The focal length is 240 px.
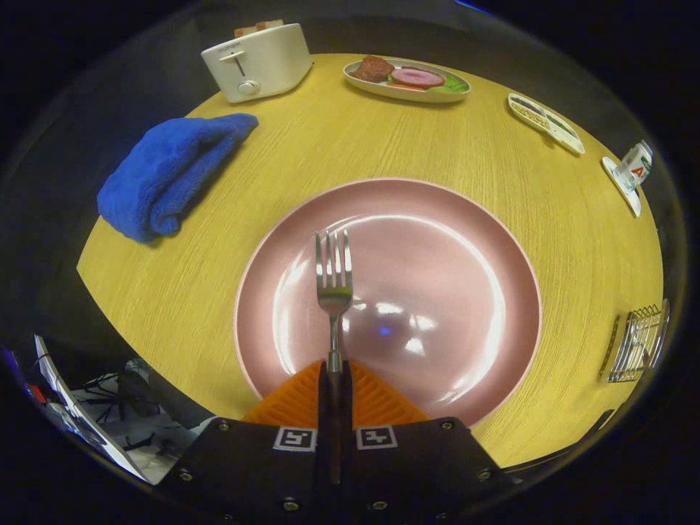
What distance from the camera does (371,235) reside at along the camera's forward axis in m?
0.164

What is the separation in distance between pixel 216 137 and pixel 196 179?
5.2cm

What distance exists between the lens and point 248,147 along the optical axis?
21.8cm

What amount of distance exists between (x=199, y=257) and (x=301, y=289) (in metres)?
0.108

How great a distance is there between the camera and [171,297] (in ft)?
0.551

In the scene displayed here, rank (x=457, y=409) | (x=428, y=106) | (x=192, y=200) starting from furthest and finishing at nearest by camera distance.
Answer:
(x=428, y=106)
(x=192, y=200)
(x=457, y=409)

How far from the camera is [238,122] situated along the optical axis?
19.0 cm

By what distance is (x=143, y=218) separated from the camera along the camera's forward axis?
0.471 feet

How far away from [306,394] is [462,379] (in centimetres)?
10.6

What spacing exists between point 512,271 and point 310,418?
16.0 cm

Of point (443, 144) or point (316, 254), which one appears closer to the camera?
point (316, 254)

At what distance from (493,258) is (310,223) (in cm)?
13.3

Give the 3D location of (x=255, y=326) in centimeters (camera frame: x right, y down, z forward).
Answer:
(-6.1, 4.8, 14.0)

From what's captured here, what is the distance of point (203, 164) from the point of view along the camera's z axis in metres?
0.170

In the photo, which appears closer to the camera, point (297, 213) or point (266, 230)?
point (297, 213)

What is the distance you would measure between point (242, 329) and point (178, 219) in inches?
6.11

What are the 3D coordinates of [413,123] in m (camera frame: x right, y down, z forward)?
(0.076, -0.186, 0.220)

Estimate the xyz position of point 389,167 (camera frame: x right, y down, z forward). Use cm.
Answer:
(3.7, -10.1, 19.8)

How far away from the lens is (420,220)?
16.3 centimetres

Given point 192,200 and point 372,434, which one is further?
point 192,200

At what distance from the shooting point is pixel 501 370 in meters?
0.119

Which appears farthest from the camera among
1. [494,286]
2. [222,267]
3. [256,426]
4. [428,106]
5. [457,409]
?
[428,106]

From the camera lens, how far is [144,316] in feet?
0.532
